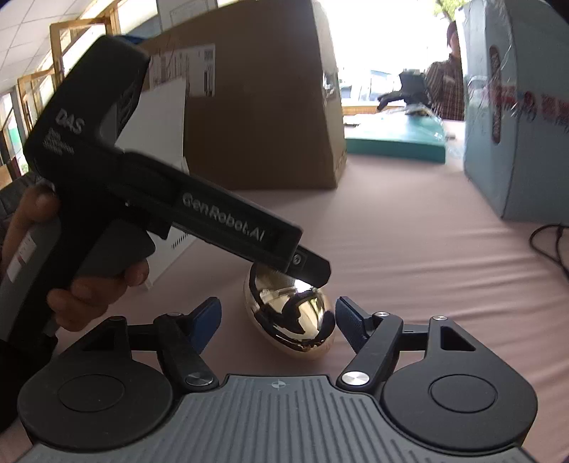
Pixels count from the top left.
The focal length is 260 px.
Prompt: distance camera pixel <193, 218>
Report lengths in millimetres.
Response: 97 mm

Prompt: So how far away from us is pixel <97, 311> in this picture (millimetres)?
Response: 128 mm

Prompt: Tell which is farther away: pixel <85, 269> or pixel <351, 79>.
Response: pixel <351, 79>

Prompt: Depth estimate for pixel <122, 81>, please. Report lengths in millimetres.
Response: 92 mm

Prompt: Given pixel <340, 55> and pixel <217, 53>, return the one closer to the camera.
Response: pixel <217, 53>

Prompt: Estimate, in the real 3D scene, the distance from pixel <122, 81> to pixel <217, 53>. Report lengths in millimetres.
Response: 259 mm

